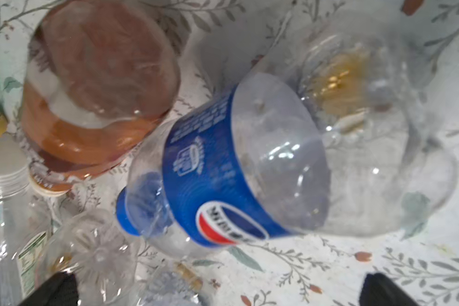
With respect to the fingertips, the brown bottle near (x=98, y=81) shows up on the left side of the frame.
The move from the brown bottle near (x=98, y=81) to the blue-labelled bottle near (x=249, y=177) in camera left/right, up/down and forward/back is 0.05 m right, 0.03 m down and 0.02 m back.
